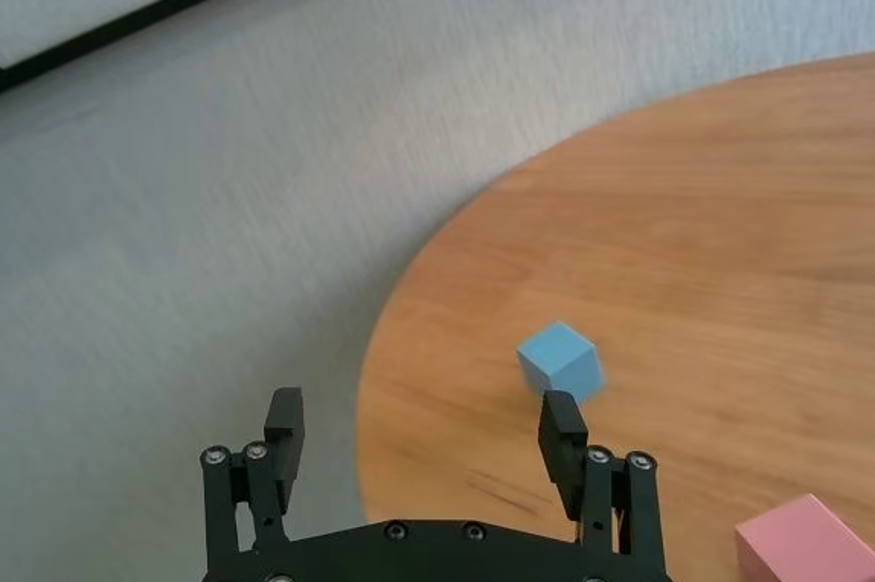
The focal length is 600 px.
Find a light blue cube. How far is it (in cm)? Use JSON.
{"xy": [560, 360], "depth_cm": 30.5}
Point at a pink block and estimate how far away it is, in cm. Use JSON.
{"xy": [799, 555], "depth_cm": 19.6}
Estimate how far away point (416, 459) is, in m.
0.325
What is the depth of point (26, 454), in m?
0.511
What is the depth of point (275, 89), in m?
0.469
